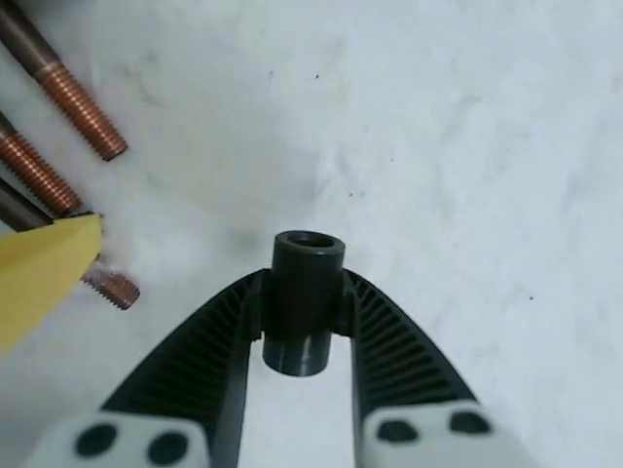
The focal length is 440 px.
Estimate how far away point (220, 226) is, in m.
0.150
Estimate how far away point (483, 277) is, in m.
0.159
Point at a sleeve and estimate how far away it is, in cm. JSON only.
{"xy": [304, 317], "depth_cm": 12.1}
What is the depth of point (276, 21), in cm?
13.3
